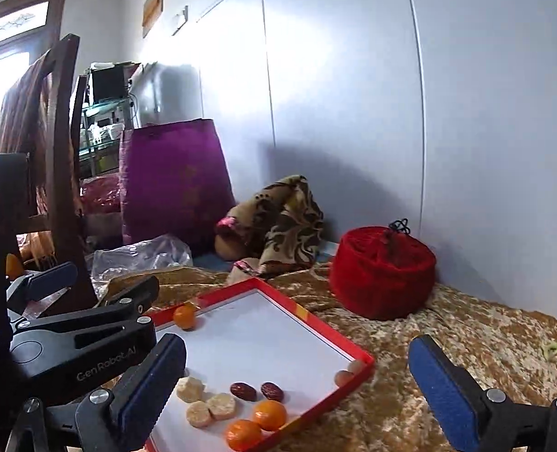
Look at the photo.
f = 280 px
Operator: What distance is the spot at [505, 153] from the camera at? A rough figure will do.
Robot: 12 inches.
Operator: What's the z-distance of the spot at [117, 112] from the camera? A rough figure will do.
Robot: That's 51 inches.
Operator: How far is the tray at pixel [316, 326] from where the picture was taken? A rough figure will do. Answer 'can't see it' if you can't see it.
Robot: About 14 inches from the camera.
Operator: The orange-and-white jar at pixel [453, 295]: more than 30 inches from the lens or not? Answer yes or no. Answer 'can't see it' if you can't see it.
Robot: can't see it
